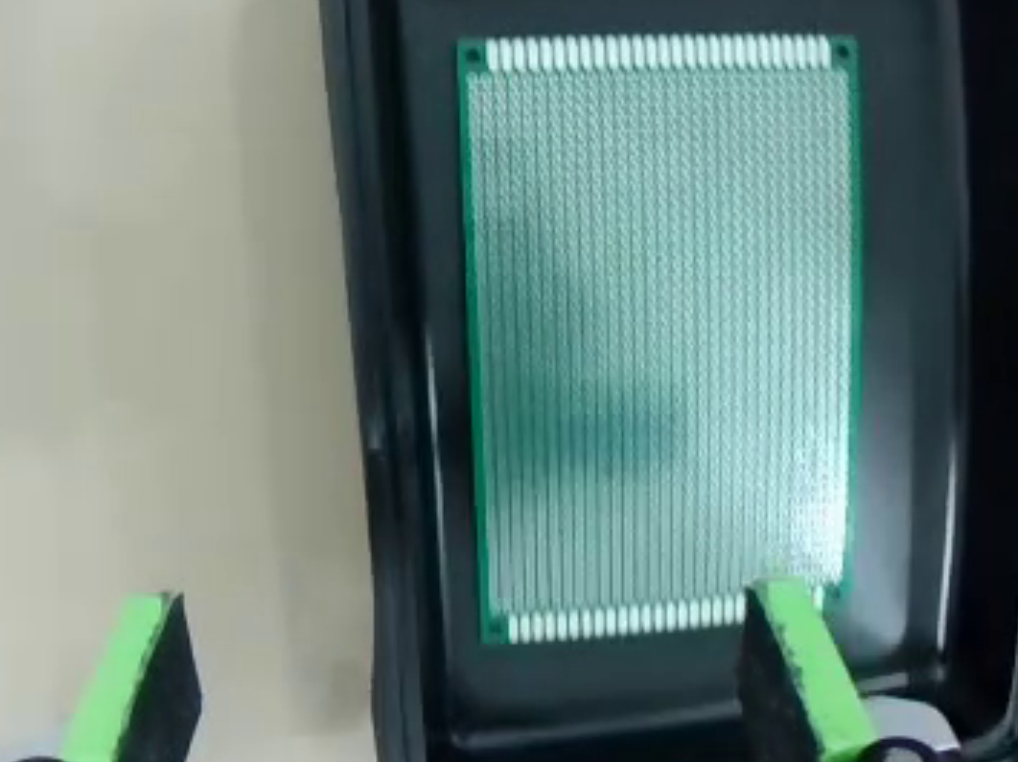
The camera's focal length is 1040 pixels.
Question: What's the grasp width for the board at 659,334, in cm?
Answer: 8.0 cm.

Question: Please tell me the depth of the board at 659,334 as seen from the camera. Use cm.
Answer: 20.0 cm.

